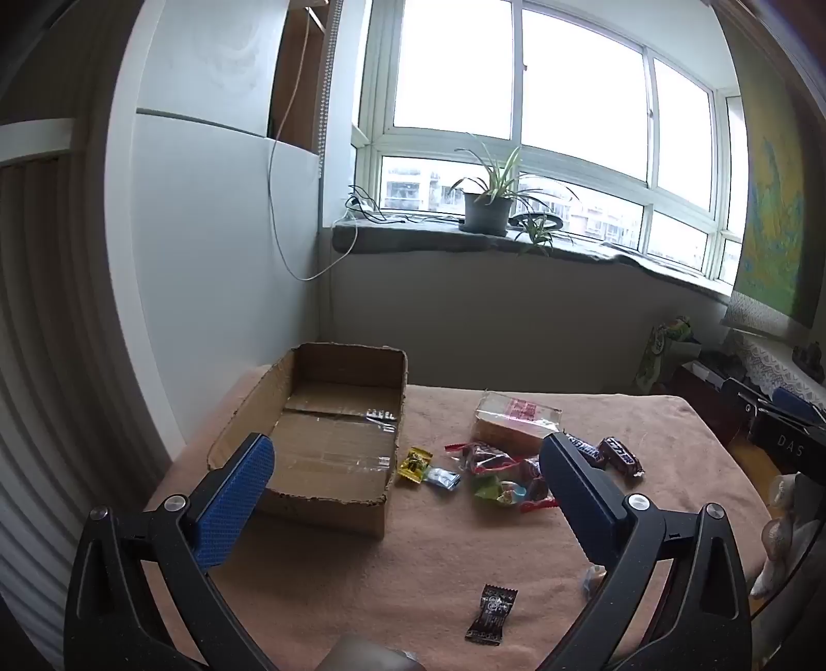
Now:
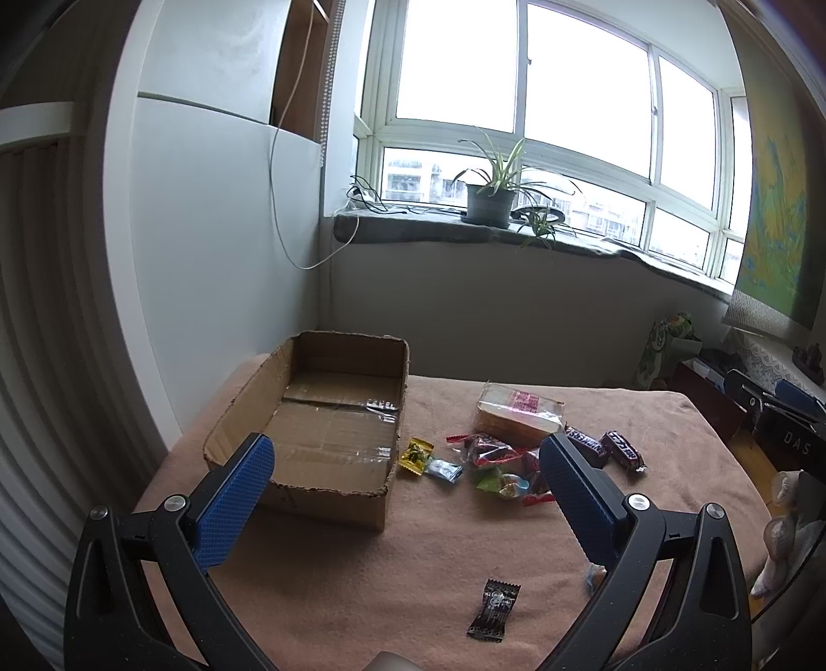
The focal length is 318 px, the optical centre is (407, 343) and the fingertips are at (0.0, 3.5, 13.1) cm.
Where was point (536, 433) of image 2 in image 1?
[534, 441]
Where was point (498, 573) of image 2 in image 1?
[496, 578]
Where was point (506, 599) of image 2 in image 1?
[503, 604]
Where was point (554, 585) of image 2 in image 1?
[551, 590]
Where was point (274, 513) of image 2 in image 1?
[275, 520]
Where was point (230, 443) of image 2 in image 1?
[231, 449]
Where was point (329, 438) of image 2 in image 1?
[330, 449]
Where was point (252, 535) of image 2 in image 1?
[254, 541]
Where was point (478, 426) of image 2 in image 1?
[476, 435]
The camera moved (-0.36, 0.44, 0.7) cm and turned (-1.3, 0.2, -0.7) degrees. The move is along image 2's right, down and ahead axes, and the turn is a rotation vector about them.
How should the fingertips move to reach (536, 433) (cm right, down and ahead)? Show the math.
Same point in image 1: (534, 441)
Lens distortion: small
With the camera's turn undone = (534, 441) rotated by (1.3, -0.2, 0.7) degrees = (531, 435)
Disparity in x = 531 - 536 = -5 px, too small to triangulate
Depth ~ 33.6 cm
Right of the camera ~ 15.0 cm
Down from the camera ~ 10.5 cm
From the fingertips = (right, down, depth) - fingertips = (15.0, 10.5, 33.6) - (0.0, 3.5, 13.1) = (15.0, 7.0, 20.5) cm
Would closing now pinch that exact spot? no
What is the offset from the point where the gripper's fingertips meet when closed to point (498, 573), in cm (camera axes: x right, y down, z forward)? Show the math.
Same point in image 1: (496, 578)
Lens distortion: too large to triangulate
Depth ~ 20.8 cm
Right of the camera ~ 7.7 cm
Down from the camera ~ 19.4 cm
From the fingertips = (right, down, depth) - fingertips = (7.7, 19.4, 20.8) - (0.0, 3.5, 13.1) = (7.7, 15.9, 7.7) cm
Would closing now pinch that exact spot? no
